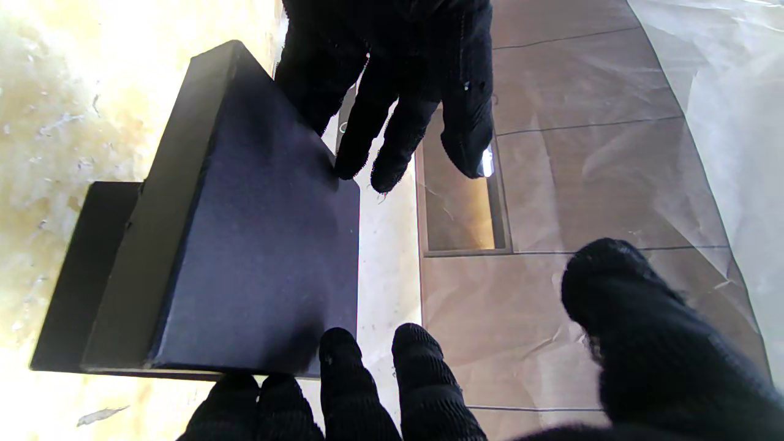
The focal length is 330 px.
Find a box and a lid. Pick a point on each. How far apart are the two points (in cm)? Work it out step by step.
Box: at (79, 269), depth ≈ 24.1 cm
Lid: at (258, 245), depth ≈ 12.3 cm
Difference across the image ≈ 17.5 cm
Depth difference = 24.1 - 12.3 = 11.8 cm
Distance = √(difference across the image² + depth difference²) = √(17.5² + 11.8²) = 21.1 cm
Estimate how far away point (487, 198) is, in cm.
60.0
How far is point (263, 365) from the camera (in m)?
0.11
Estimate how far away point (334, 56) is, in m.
0.17
